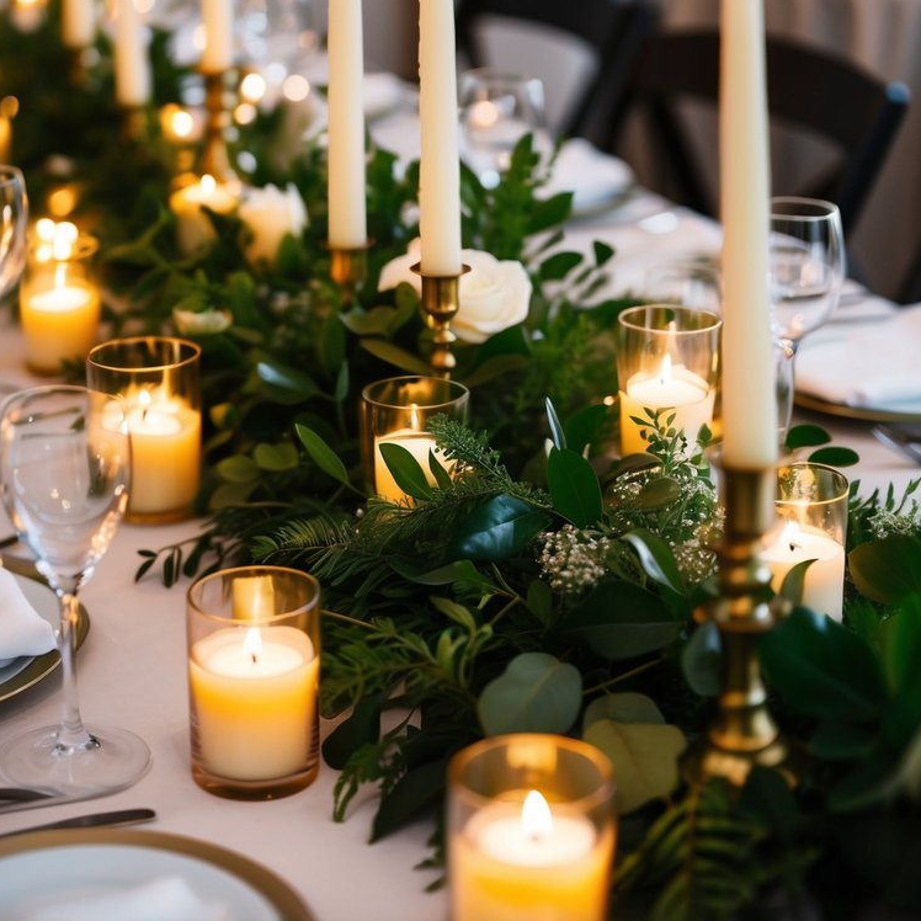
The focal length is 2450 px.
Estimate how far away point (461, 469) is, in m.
1.32
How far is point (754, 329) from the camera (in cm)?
105.2
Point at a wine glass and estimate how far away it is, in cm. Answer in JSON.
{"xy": [68, 550], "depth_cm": 124.4}
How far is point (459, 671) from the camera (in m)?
1.20
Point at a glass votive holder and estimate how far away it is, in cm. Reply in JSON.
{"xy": [253, 682], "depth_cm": 120.3}
